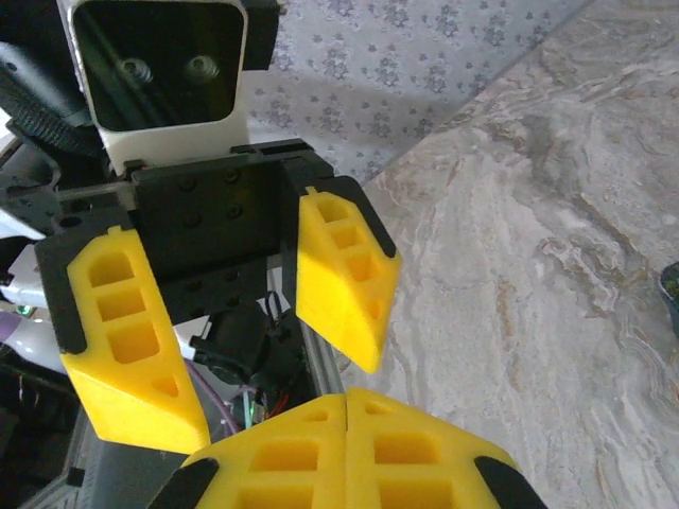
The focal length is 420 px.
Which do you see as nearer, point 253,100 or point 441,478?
point 441,478

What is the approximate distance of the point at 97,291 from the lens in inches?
4.27

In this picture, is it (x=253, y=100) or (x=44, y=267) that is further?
(x=253, y=100)

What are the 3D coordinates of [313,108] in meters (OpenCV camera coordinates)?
(-0.044, -0.236, 0.667)

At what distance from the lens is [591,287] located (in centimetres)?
37.7

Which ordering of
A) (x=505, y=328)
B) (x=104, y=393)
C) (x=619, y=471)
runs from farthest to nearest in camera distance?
(x=505, y=328), (x=619, y=471), (x=104, y=393)

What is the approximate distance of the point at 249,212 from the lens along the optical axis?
0.541 feet

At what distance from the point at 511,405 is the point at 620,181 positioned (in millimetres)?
253

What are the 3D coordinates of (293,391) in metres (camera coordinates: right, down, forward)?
(-0.060, 0.172, 0.519)

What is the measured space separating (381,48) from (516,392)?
527mm

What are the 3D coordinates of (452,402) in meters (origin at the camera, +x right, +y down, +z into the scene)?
(0.107, 0.142, 0.397)

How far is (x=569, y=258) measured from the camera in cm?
40.7

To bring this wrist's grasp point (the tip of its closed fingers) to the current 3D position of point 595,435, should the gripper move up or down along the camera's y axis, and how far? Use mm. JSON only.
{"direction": "down", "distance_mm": 103}

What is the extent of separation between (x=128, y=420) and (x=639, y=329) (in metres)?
0.378

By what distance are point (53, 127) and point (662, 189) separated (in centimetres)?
48.0

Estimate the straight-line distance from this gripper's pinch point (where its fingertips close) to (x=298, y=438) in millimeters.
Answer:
24

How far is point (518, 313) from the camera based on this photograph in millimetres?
407

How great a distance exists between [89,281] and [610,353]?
0.377 m

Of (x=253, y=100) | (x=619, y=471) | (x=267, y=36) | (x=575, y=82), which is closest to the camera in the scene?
(x=267, y=36)

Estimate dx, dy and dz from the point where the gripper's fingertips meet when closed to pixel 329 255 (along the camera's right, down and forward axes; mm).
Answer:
(-5, -35, 44)

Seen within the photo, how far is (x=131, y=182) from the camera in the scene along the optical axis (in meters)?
0.143

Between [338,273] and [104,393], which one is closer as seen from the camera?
[104,393]

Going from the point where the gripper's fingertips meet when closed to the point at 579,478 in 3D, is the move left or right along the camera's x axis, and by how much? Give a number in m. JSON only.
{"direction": "right", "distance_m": 0.177}

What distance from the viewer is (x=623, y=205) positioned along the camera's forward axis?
0.402 meters

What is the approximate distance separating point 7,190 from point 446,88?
64.4cm

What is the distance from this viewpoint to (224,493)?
5.6cm

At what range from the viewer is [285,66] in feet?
2.030
